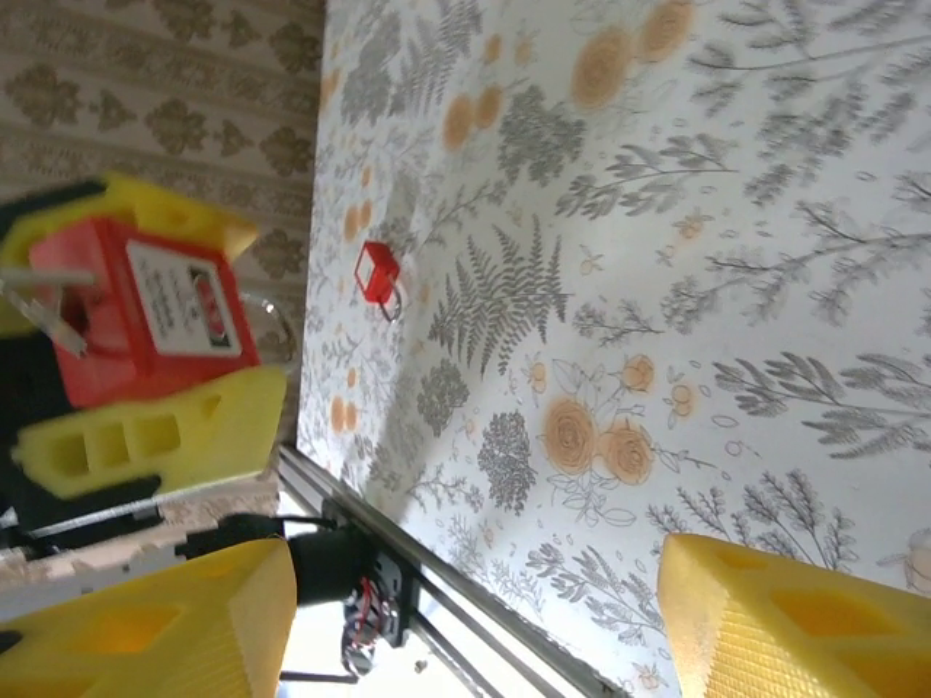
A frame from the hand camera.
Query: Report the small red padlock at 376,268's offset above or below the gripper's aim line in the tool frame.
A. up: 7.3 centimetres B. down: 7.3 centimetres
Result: B
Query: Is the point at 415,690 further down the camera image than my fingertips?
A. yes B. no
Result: A
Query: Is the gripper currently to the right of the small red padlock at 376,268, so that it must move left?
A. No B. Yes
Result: B
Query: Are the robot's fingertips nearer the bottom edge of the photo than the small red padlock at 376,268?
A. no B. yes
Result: B
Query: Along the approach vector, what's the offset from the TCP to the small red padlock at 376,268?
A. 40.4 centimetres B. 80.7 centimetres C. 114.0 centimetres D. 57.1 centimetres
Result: A
